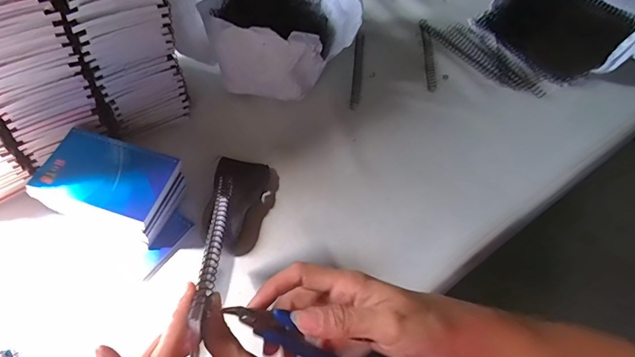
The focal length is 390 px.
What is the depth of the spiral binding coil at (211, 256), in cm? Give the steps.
Opposite edges: (228, 177), (194, 334)
Actual span ≈ 12.3 cm
Span in pixels = sqrt((228 - 194)^2 + (334 - 177)^2) = 161 px
Depth = focal length * actual span / span in pixels = 390 * 12.3 / 161 = 29.8 cm
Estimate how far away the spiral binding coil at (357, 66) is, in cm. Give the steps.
Opposite edges: (361, 32), (354, 109)
Actual span ≈ 11.4 cm
Span in pixels = sqrt((361 - 354)^2 + (109 - 32)^2) = 77 px
Depth = focal length * actual span / span in pixels = 390 * 11.4 / 77 = 57.7 cm
